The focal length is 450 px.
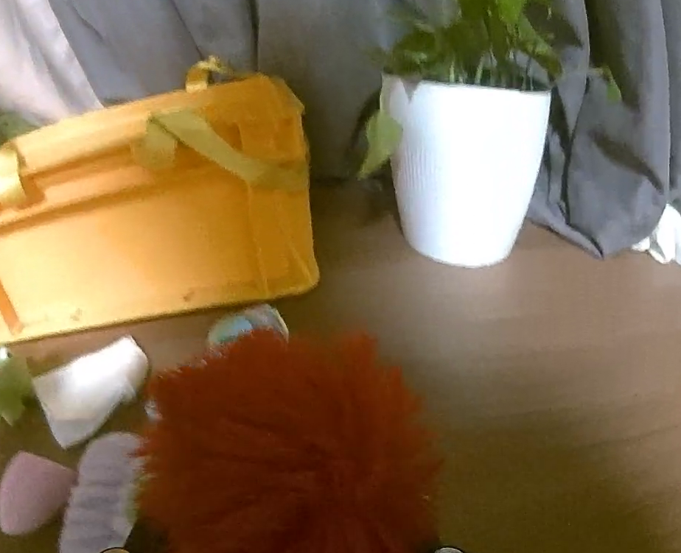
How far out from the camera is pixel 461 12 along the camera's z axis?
286 mm

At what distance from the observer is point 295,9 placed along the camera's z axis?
0.357 m

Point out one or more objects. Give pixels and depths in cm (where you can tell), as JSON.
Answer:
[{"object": "lilac fluffy band", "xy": [97, 501]}, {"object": "green frog toy", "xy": [1, 395], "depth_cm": 22.9}, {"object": "white potted plant", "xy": [469, 170], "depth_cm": 32.3}, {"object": "orange furry ball", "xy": [285, 501], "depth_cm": 7.4}, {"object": "white folded cloth", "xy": [89, 391], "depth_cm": 25.2}, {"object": "pink sponge", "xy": [29, 495], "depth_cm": 17.0}]

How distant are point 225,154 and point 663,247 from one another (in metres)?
0.427

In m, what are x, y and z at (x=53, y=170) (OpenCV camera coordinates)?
(-0.176, -0.075, 0.241)

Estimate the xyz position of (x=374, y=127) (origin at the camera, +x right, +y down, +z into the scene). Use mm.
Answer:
(26, -108, 315)

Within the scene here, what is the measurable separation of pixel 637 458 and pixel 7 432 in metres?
0.406

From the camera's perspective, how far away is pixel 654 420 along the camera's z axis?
0.235 metres

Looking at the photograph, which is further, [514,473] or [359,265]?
[359,265]

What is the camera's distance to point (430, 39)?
0.887ft

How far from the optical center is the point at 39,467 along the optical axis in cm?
17.8

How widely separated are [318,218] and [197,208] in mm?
183

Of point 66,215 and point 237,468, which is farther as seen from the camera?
point 66,215

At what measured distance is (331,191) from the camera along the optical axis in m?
0.515

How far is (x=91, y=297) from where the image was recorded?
30.9 cm

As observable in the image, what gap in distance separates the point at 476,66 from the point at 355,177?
0.681 feet

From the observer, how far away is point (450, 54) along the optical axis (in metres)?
0.294

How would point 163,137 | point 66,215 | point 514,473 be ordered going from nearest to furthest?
point 514,473 → point 163,137 → point 66,215
